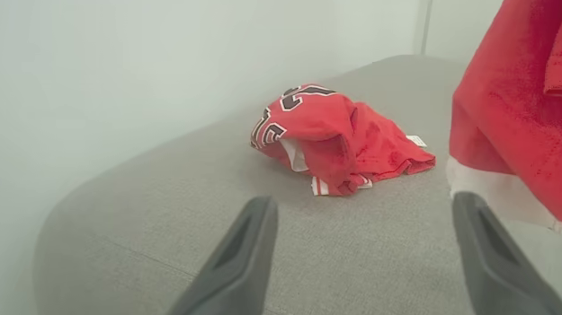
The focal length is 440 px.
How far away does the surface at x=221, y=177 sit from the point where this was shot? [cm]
52.1

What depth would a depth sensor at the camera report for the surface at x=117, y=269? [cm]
45.8

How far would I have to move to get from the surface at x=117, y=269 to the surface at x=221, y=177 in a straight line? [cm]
14.1

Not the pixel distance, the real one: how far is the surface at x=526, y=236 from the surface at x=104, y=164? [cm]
62.6

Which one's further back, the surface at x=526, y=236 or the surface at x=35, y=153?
surface at x=35, y=153

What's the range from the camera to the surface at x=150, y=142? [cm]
80.8

